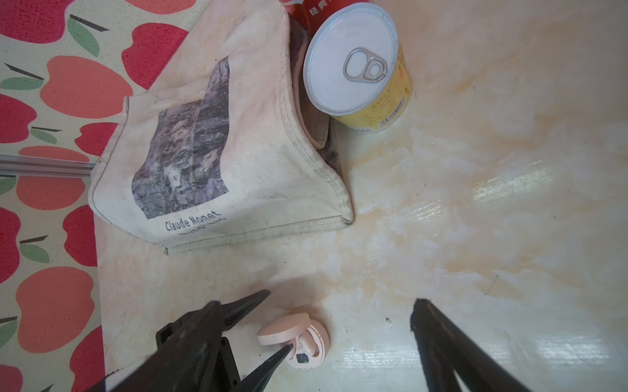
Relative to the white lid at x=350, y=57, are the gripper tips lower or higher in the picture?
lower

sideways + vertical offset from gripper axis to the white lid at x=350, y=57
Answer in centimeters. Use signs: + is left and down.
[-2.4, -9.6]

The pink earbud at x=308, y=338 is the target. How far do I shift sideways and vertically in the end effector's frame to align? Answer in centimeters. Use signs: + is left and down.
[0.9, 13.2]

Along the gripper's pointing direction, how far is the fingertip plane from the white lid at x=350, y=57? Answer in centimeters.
12.2

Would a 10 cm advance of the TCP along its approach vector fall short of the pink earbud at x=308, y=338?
no

